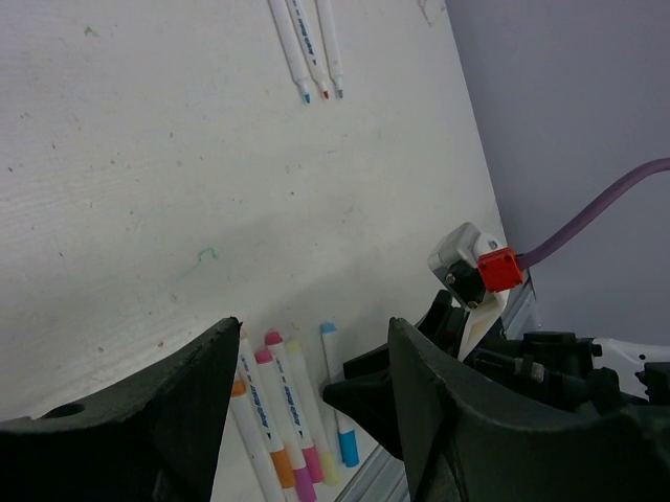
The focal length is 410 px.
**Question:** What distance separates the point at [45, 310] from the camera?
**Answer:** 8.0 inches.

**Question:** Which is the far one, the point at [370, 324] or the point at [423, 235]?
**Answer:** The point at [423, 235].

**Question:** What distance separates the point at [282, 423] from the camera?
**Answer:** 11.7 inches.

